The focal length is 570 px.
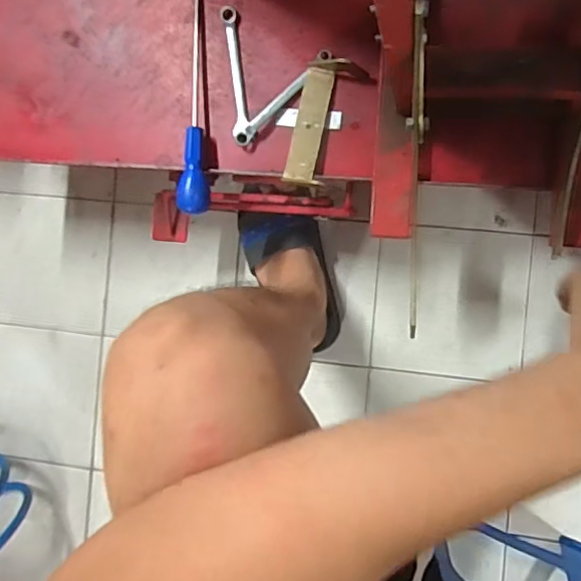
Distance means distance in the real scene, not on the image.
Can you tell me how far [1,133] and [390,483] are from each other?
623 mm

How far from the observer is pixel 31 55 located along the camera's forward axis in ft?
2.125

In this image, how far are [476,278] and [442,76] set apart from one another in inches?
12.84

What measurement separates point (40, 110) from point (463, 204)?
21.16 inches

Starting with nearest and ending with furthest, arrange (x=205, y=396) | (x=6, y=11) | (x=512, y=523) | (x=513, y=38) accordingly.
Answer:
(x=205, y=396) < (x=513, y=38) < (x=6, y=11) < (x=512, y=523)

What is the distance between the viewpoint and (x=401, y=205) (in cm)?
55.9

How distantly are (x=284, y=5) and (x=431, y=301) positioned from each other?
1.367 feet

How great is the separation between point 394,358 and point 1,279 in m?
0.603

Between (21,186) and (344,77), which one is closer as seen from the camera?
(344,77)

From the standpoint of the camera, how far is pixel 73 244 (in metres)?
0.861

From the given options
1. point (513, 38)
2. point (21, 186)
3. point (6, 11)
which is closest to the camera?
point (513, 38)

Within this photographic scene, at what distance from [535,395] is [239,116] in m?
0.478

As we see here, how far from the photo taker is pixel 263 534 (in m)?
0.228

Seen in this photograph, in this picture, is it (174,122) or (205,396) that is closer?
(205,396)

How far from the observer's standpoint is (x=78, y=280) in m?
0.859

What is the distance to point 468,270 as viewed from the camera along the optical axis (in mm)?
752

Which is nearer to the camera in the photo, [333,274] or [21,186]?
[333,274]

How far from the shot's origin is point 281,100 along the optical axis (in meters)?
0.596

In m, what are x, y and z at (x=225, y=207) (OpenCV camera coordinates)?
(-0.074, -0.097, 0.657)

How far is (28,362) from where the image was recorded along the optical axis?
890 mm

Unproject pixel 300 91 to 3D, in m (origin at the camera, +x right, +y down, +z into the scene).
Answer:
(0.011, -0.213, 0.594)

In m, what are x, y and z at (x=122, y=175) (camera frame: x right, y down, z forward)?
(-0.241, -0.169, 0.830)

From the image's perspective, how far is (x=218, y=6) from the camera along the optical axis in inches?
23.66
